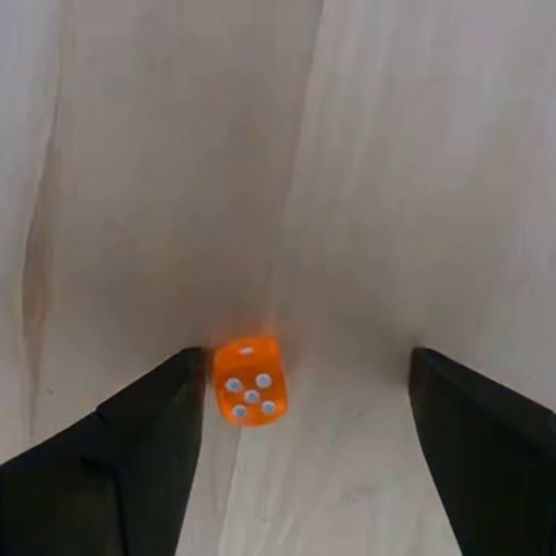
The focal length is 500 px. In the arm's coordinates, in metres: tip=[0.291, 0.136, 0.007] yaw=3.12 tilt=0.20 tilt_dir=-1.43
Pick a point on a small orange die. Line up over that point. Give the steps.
Small orange die: pixel (250, 380)
Where the gripper would land: (302, 371)
Offset right in the picture: about -0.011 m
Offset up in the picture: about 0.001 m
Picture right, in the arm's axes = (cos(yaw), sin(yaw)) = (cos(3.12), sin(3.12)) = (-1.000, 0.022)
Picture up, in the arm's axes = (-sin(yaw), cos(yaw)) = (-0.022, -1.000)
Move = offset right * picture right + offset up * picture up = -0.011 * (-1.000, 0.022) + 0.001 * (-0.022, -1.000) = (0.011, -0.001) m
Target = tip + move = (0.291, 0.136) + (0.011, -0.001) = (0.302, 0.135) m
Length of the move = sqrt(0.011^2 + (-0.001)^2) = 0.011 m
Already lined up (within 0.02 m)? 0.011 < 0.02, so yes
